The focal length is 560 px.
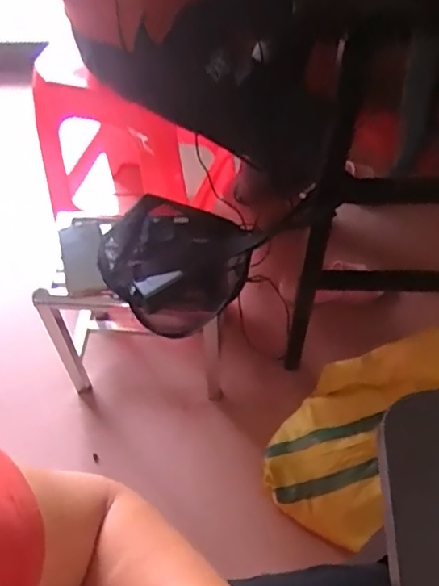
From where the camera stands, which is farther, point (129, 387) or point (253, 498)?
point (129, 387)

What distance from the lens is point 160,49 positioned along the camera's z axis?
1.061 metres

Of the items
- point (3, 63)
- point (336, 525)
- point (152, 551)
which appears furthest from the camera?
point (3, 63)

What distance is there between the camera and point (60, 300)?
0.963 meters

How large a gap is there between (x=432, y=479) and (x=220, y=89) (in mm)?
1141

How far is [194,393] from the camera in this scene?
1.251m

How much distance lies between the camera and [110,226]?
3.397ft

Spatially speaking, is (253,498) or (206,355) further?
(206,355)

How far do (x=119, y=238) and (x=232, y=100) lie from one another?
508 millimetres

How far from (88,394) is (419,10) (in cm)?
88.9

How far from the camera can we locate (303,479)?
1.020 m

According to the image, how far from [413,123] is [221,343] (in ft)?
2.146

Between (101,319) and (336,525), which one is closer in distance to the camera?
(336,525)

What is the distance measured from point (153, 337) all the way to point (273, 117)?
67.4cm

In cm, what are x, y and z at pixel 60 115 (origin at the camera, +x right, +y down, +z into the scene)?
(-31.3, -33.8, 118.2)

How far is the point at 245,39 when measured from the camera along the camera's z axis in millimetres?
1265

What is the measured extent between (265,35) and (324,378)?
747 millimetres

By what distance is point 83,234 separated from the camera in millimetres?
1060

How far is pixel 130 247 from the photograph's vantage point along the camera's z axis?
3.148 ft

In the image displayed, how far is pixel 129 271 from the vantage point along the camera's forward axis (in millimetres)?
873

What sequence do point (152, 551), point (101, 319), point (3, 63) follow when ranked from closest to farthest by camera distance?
point (152, 551) → point (101, 319) → point (3, 63)

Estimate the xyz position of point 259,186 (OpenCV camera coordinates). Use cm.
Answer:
(9.1, -23.6, 136.0)

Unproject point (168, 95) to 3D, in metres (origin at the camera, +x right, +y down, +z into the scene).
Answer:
(-0.104, -0.383, 1.212)
